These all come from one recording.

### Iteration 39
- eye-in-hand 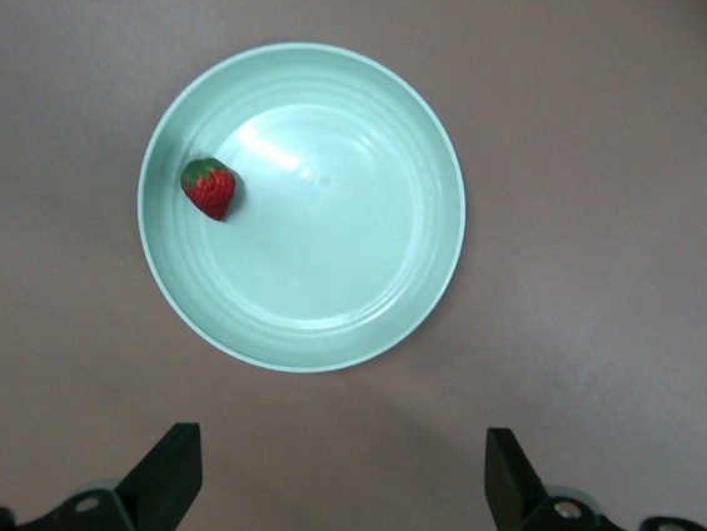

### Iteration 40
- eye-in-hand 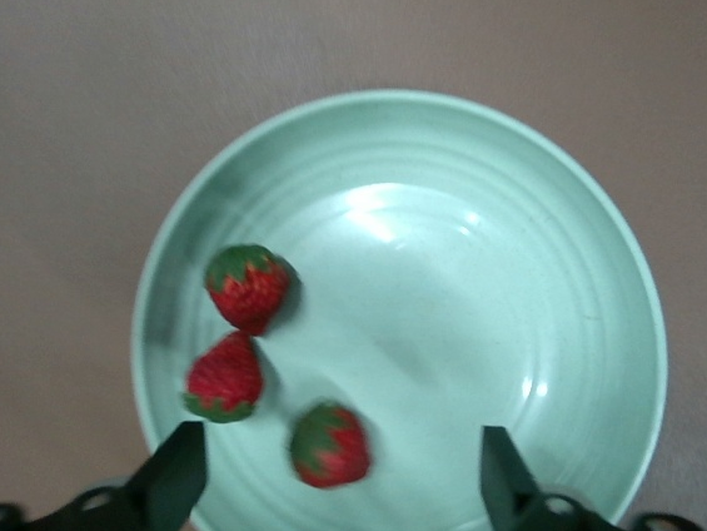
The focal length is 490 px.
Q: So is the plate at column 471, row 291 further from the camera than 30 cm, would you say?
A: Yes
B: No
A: B: No
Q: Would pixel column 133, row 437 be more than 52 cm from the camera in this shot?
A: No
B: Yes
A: A: No
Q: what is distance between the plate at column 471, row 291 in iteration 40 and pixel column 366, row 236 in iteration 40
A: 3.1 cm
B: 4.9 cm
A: B: 4.9 cm
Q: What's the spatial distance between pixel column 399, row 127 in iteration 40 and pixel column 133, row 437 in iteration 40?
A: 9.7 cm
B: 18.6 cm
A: B: 18.6 cm
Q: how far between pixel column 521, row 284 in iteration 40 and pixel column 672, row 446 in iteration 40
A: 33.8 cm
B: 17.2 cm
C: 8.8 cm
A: C: 8.8 cm
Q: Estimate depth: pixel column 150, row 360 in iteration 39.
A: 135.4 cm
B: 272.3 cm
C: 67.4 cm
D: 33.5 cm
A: D: 33.5 cm
